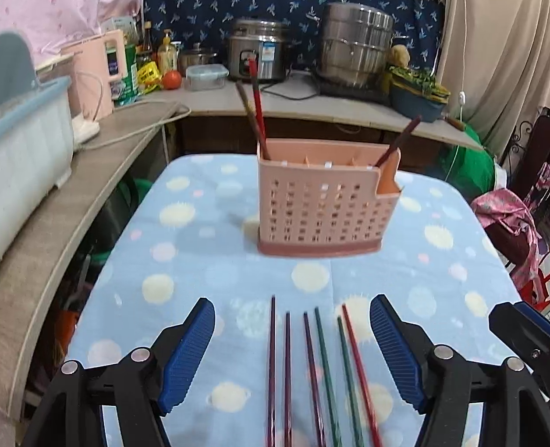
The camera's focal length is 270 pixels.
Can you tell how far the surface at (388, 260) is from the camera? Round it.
38 centimeters.
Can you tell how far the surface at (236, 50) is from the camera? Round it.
85 centimeters.
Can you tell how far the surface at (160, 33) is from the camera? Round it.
98 centimeters.
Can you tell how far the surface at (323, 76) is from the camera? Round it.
90 centimeters.
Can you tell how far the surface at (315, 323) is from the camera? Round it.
30 centimeters.
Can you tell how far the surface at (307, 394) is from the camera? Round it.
24 centimeters.
